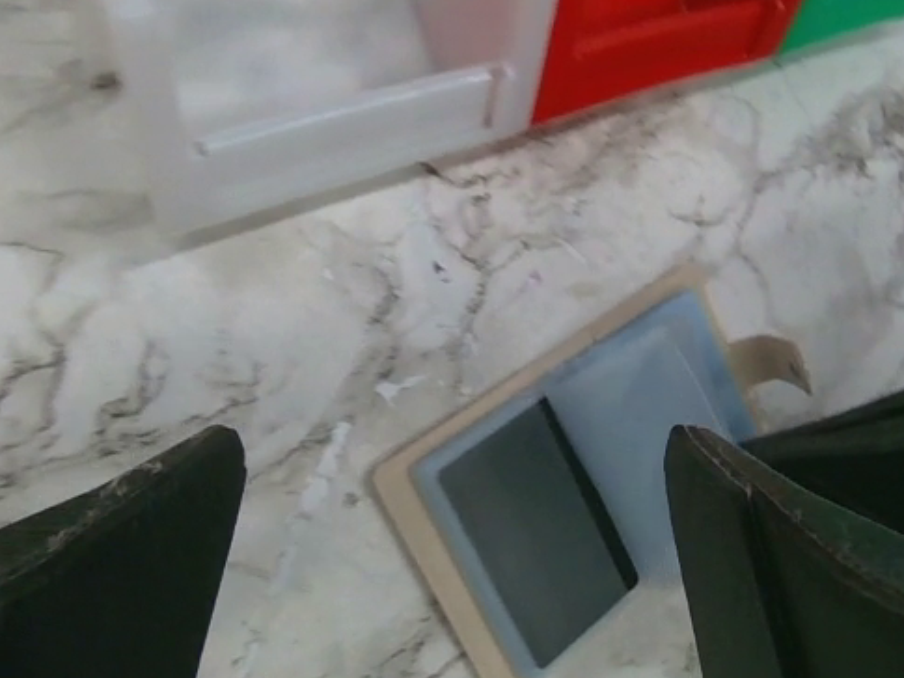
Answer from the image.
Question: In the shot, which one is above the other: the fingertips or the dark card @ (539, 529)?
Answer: The fingertips appear above the dark card @ (539, 529) in the shot.

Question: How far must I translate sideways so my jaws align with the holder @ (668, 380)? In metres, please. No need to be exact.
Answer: For the holder @ (668, 380): 0.07 metres to the right.

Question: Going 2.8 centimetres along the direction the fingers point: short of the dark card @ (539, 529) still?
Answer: yep

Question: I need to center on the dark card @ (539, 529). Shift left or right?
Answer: Confirmed: right.

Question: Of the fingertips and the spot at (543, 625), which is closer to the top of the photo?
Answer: The fingertips are nearer the top of the photo than the spot at (543, 625).

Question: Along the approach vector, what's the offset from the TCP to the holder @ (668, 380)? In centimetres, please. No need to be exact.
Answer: The holder @ (668, 380) is 11 centimetres ahead.

